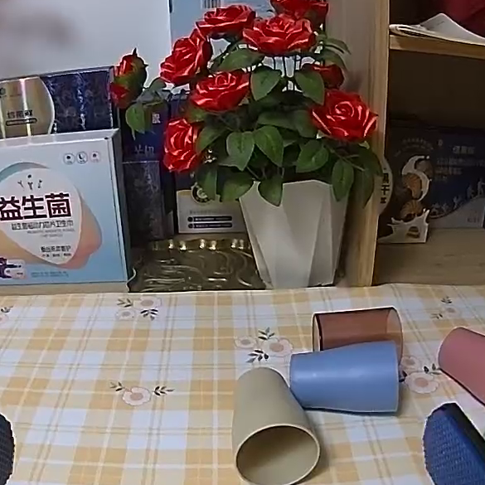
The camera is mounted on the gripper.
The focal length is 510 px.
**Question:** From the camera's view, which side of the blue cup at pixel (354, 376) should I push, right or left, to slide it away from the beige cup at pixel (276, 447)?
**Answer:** Left.

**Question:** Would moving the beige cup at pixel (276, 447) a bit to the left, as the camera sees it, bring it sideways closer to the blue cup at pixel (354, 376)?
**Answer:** No.

